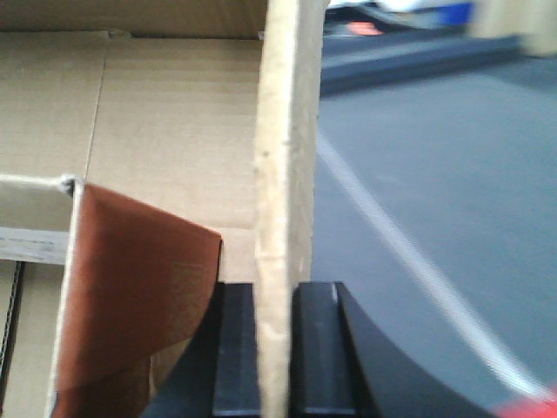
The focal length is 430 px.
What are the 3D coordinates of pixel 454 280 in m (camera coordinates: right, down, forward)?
(0.246, 0.121, 0.607)

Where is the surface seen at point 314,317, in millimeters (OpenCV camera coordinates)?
(8, 26, 92)

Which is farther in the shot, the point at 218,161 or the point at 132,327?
the point at 218,161

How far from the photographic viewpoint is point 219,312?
95 millimetres

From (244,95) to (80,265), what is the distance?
0.21 metres

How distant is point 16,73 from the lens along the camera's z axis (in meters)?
0.32

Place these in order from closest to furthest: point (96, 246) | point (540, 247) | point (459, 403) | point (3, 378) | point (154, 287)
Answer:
point (459, 403), point (96, 246), point (154, 287), point (3, 378), point (540, 247)

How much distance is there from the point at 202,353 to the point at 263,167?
40 millimetres

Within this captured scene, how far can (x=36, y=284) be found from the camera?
0.28m

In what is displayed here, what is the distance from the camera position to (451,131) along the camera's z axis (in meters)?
0.93

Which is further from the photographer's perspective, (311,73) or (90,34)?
(90,34)

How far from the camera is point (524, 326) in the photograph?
53.7cm

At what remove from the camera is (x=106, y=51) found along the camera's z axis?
0.32m

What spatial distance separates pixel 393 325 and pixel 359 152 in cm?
42.7

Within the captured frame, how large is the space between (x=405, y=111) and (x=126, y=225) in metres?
0.91

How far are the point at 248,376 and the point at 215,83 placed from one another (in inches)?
10.13

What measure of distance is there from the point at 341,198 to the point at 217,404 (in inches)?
28.62

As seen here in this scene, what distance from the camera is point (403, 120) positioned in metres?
0.95

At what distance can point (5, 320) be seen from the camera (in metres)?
0.26

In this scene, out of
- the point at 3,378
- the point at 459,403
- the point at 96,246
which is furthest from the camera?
the point at 3,378

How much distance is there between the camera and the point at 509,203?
75.2 cm

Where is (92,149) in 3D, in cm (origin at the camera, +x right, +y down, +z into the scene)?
(-13.2, -3.2, 30.5)

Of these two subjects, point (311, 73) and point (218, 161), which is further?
point (218, 161)
